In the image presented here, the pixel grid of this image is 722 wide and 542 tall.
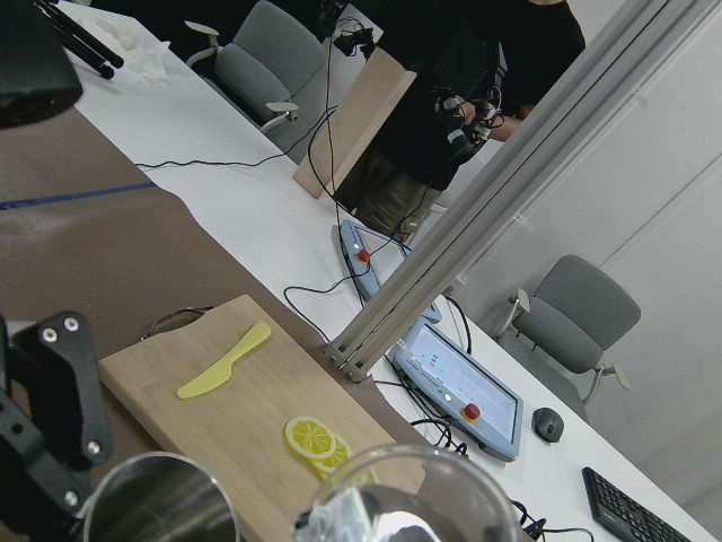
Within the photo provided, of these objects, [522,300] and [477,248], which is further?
[522,300]

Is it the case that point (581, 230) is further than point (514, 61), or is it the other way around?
point (581, 230)

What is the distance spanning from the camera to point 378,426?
660 mm

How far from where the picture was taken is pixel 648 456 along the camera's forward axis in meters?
2.534

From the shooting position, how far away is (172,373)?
53.1 centimetres

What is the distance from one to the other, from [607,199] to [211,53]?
189.5cm

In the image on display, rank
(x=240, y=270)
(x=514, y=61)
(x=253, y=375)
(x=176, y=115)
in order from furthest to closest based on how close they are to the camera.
1. (x=514, y=61)
2. (x=176, y=115)
3. (x=240, y=270)
4. (x=253, y=375)

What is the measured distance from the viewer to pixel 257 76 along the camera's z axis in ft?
7.741

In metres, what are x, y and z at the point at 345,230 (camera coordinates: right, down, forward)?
(-0.040, -0.093, 1.267)

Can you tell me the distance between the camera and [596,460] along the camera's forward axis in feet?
3.999

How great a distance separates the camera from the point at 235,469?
19.41 inches

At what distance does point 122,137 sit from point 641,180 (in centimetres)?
206.3

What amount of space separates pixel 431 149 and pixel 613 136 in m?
1.067

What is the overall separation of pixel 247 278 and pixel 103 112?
0.581 metres

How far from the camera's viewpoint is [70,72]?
0.139 metres

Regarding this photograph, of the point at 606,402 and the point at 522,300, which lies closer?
the point at 522,300

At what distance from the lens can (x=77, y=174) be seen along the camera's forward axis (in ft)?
2.303

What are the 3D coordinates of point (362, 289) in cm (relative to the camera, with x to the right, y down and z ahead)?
(0.1, 4.4, 112.4)

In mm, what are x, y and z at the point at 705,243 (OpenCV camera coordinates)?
(1462, -111, 2217)

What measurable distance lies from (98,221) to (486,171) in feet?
1.577

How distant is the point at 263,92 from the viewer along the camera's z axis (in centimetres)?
234.7

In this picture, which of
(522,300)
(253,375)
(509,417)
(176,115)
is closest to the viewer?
(253,375)

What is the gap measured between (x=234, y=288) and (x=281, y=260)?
1.087ft
